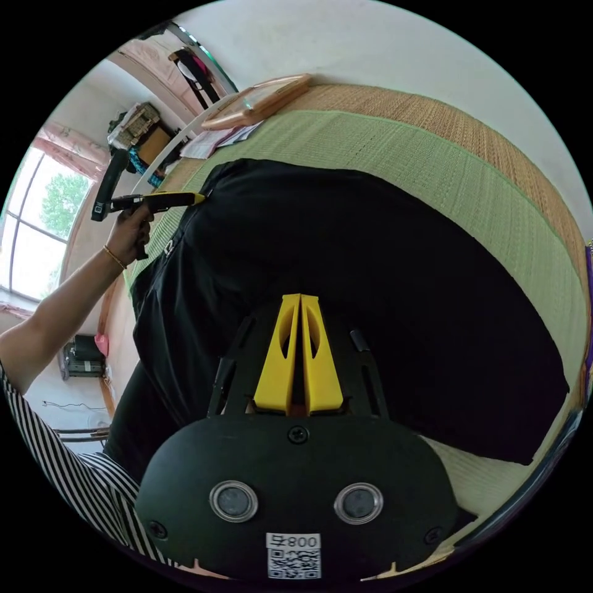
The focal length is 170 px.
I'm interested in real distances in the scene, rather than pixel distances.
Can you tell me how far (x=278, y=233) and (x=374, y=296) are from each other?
183 mm

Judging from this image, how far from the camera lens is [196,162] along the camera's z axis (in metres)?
0.529

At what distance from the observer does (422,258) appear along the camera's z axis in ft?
0.686

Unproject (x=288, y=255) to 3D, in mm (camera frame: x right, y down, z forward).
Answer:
(-19, -74, 266)

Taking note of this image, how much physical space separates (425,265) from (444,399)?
192mm

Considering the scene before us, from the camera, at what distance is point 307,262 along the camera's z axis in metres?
0.256

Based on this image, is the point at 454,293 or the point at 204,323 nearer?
the point at 454,293

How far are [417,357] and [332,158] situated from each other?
0.409 meters

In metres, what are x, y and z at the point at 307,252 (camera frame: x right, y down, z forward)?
(0.011, -0.075, 0.258)

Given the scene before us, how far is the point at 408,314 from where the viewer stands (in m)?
0.207

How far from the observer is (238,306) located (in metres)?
0.272

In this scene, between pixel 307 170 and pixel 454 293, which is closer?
pixel 454 293

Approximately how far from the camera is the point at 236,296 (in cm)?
27.5

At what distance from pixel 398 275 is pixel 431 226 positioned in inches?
4.17

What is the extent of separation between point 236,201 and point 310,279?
24.4 cm

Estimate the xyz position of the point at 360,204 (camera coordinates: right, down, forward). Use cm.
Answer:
(9.7, -15.8, 24.6)

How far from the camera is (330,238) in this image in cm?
25.2

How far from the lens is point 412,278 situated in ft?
0.691

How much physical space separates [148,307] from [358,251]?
50.1 centimetres

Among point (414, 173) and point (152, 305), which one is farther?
point (152, 305)

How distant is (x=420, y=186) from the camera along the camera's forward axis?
8.97 inches
